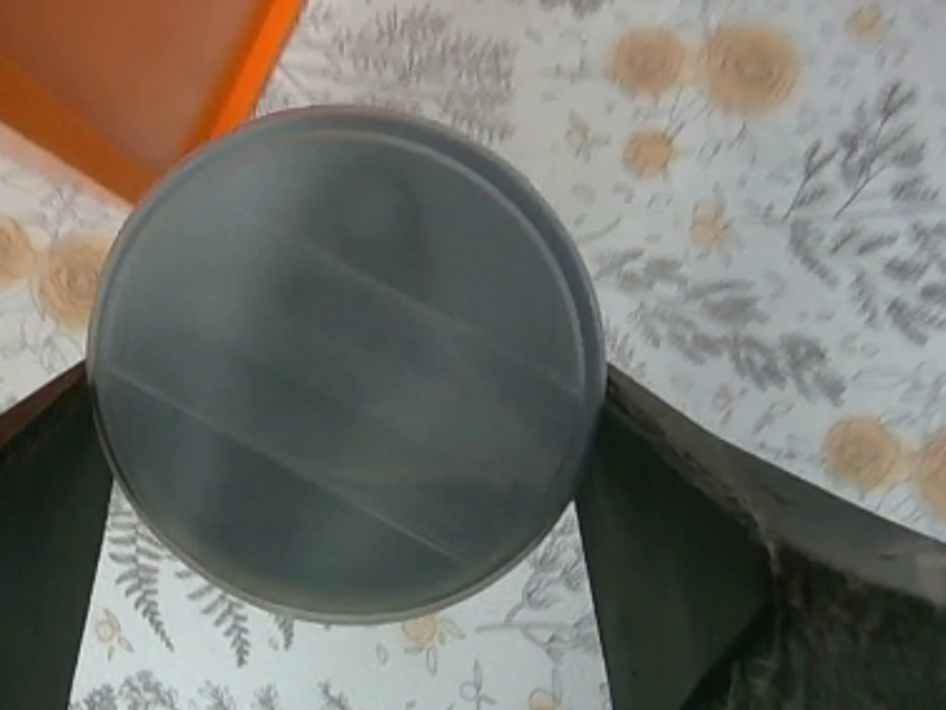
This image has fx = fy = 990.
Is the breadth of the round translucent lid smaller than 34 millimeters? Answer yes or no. No.
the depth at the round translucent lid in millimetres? About 124 millimeters.
